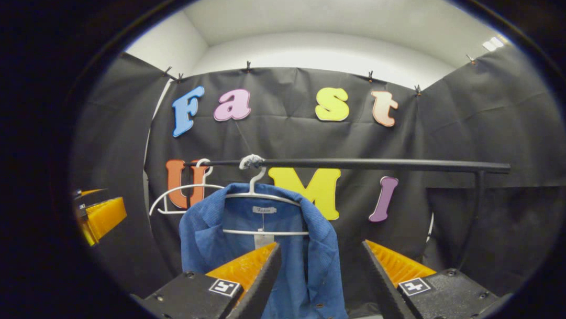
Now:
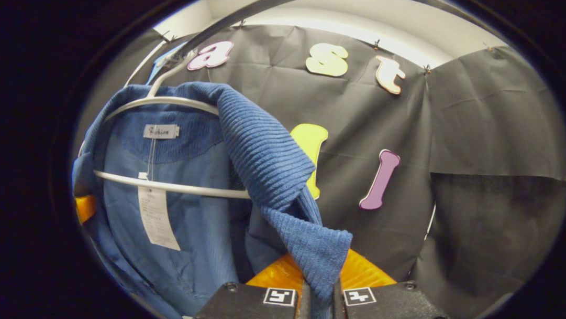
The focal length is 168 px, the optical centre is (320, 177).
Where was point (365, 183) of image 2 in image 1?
[372, 203]
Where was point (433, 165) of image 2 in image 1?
[427, 181]
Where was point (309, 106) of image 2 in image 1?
[324, 152]
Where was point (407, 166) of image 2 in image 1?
[405, 184]
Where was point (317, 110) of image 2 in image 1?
[331, 154]
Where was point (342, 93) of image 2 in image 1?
[347, 134]
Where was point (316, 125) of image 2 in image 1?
[331, 167]
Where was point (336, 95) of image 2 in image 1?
[343, 137]
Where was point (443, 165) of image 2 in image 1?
[435, 181]
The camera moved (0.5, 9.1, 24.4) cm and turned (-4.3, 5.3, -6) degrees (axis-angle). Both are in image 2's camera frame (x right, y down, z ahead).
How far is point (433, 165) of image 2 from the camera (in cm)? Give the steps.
In image 1: (427, 181)
Lens distortion: too large to triangulate
Depth ~ 72.1 cm
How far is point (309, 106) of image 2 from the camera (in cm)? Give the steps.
In image 1: (324, 152)
Lens distortion: too large to triangulate
Depth ~ 58.3 cm
